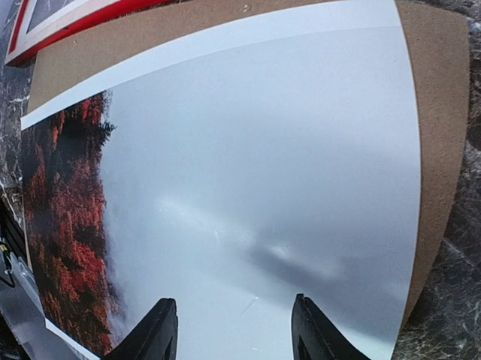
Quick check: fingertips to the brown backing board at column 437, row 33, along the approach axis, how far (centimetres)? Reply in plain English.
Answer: Depth-wise, along the approach, the brown backing board at column 437, row 33 lies in front of the fingers by 3.8 centimetres.
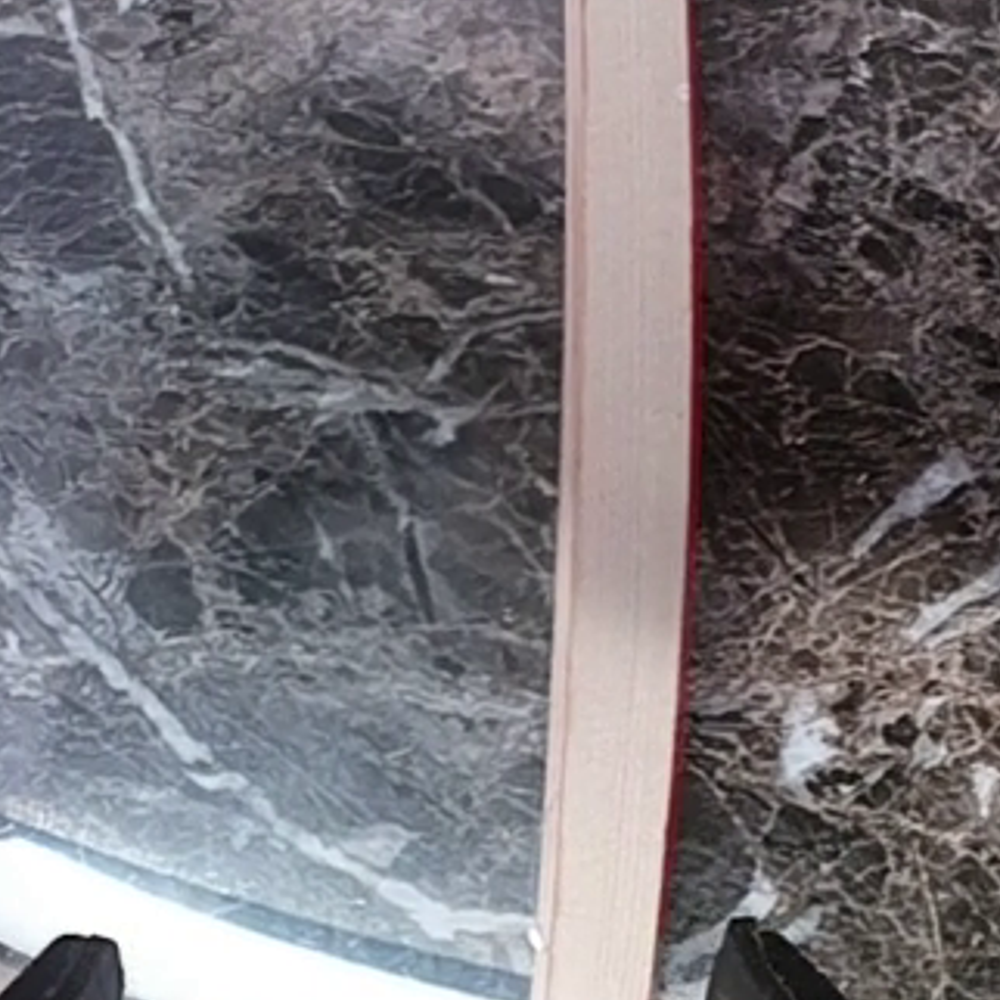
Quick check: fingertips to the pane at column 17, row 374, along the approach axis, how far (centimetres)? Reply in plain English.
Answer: Depth-wise, along the approach, the pane at column 17, row 374 lies in front of the fingers by 12.5 centimetres.
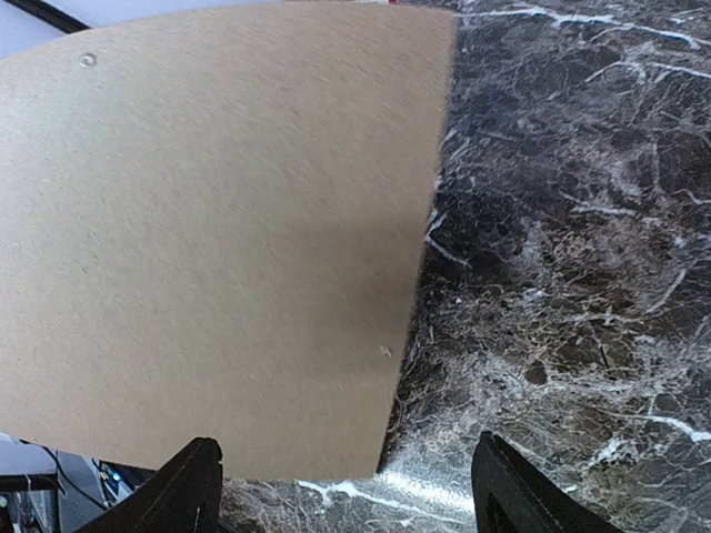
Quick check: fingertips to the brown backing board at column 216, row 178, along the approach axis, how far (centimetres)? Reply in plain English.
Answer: Depth-wise, along the approach, the brown backing board at column 216, row 178 lies in front of the fingers by 6.9 centimetres.
